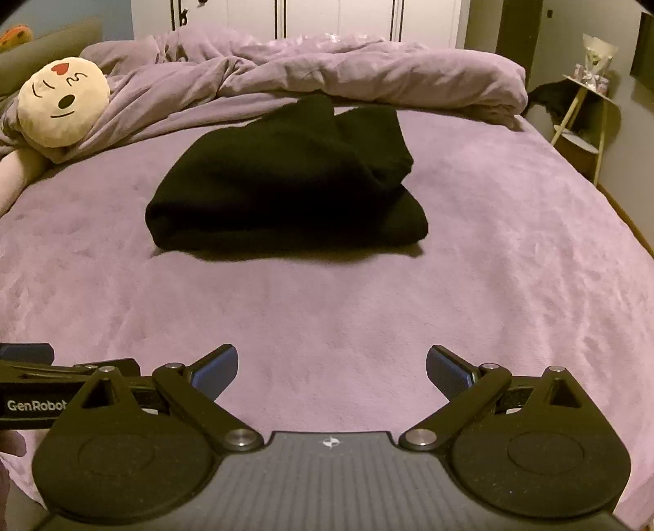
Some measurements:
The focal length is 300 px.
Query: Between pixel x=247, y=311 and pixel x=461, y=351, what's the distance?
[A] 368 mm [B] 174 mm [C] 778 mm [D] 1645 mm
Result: B
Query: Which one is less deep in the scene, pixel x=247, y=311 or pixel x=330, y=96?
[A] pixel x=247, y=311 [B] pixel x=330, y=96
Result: A
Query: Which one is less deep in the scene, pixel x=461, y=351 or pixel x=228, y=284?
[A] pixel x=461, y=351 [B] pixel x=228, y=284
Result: A
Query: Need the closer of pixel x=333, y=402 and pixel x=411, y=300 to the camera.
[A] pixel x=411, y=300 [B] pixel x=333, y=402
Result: B
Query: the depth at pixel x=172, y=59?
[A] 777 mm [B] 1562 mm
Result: A
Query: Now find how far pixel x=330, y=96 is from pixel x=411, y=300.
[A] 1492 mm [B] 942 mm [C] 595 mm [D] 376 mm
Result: C
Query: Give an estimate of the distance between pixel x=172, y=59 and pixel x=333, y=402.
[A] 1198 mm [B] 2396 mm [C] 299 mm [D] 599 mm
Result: A
